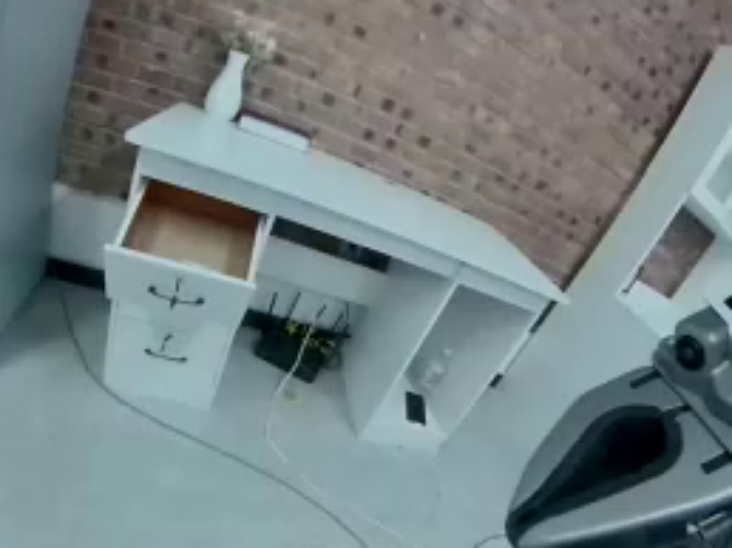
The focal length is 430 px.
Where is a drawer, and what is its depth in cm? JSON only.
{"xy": [151, 356], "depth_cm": 121.4}
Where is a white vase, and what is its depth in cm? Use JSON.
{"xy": [228, 89], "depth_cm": 126.5}
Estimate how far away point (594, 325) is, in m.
1.98
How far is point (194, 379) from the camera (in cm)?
129.8
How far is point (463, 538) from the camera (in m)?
1.45
